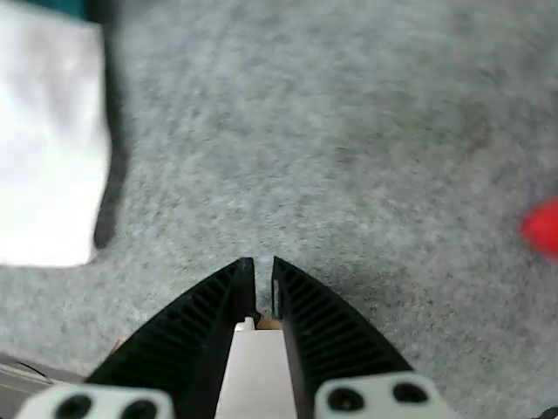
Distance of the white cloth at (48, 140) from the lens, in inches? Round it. 6 in.
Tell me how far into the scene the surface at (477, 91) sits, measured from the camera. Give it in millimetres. 167 mm.
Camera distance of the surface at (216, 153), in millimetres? 179 mm.
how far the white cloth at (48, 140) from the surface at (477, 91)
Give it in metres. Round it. 0.17 m.
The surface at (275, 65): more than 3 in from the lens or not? Yes.
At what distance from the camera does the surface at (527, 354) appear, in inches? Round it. 9 in.
